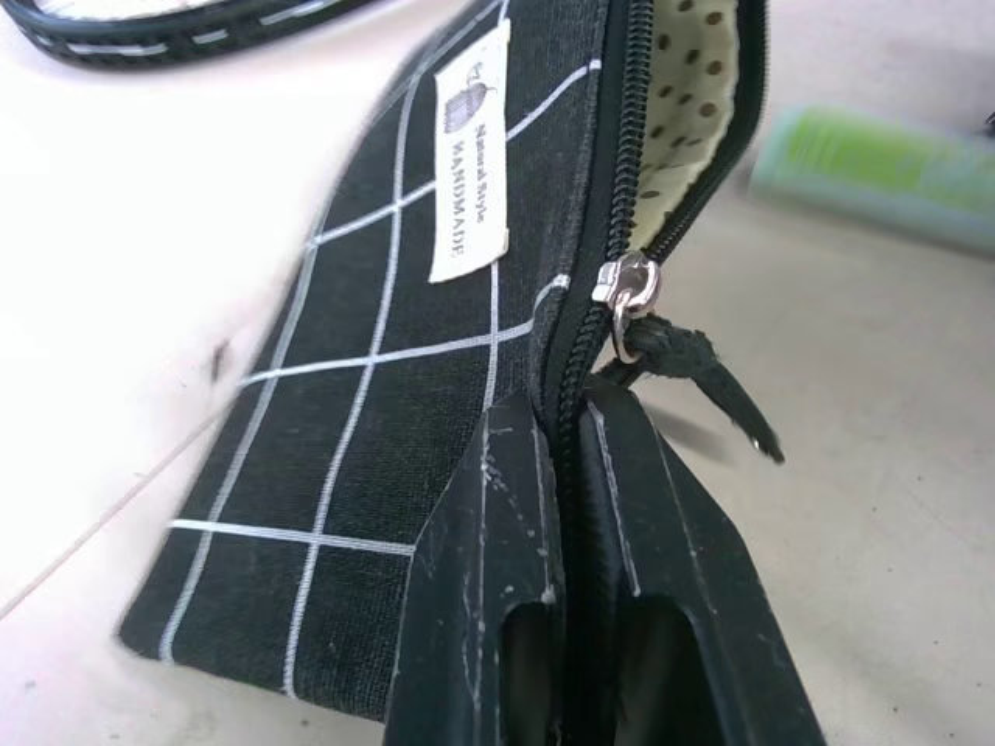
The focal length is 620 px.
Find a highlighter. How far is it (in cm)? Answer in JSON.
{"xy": [886, 163], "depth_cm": 17.2}
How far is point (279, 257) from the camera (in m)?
0.207
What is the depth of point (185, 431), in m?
0.175
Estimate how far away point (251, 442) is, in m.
0.153
